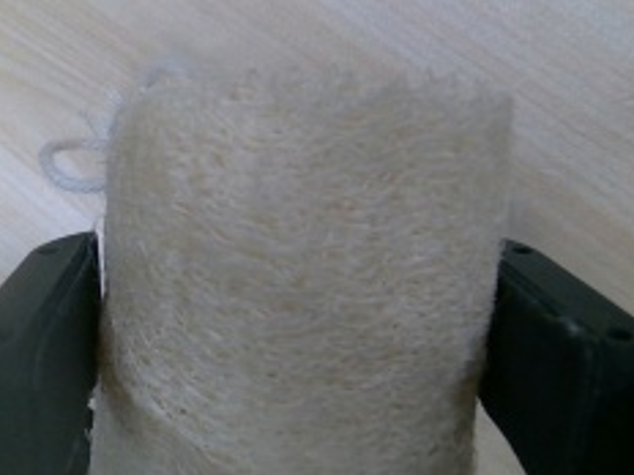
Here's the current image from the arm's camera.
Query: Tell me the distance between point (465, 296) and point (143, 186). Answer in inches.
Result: 1.8
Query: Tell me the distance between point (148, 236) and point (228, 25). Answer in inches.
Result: 3.6
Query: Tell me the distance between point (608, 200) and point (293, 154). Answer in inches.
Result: 4.3
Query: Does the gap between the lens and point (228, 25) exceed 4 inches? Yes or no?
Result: Yes.
